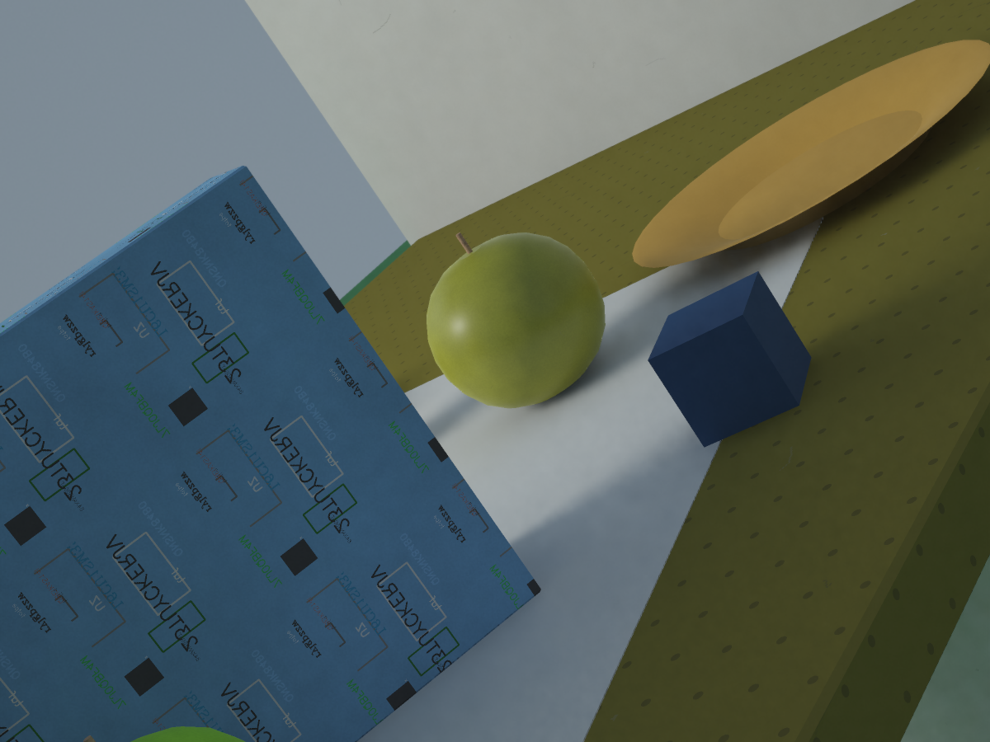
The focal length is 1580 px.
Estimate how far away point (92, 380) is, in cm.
48.3
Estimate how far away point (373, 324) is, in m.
1.149
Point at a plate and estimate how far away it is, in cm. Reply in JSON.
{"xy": [813, 157], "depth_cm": 80.8}
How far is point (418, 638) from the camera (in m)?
0.522
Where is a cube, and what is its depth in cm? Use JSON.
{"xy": [731, 360], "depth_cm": 54.5}
